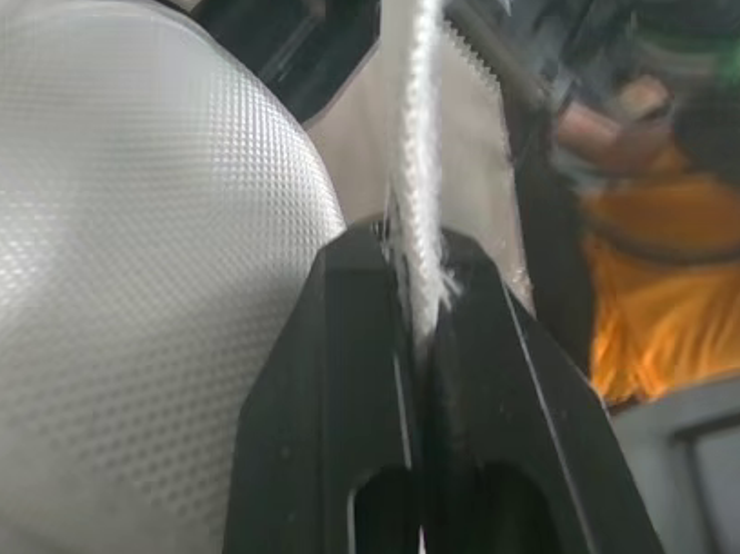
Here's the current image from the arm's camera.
(1) Camera-to-point (86, 44) range? (Unit: centimetres) Number only.
Solution: 9.5
(2) Distance of point (37, 275) from the lens? (Unit: centimetres) Number only.
Solution: 7.3
(3) Camera distance of point (437, 347)? (Unit: centimetres) Number only.
Solution: 6.6
(4) Can you tell how far point (146, 534) is from the camera? (Unit: centimetres) Number only.
Solution: 6.9
(5) What distance is point (40, 120) from the camera at? (Unit: centimetres) Number only.
Solution: 8.5
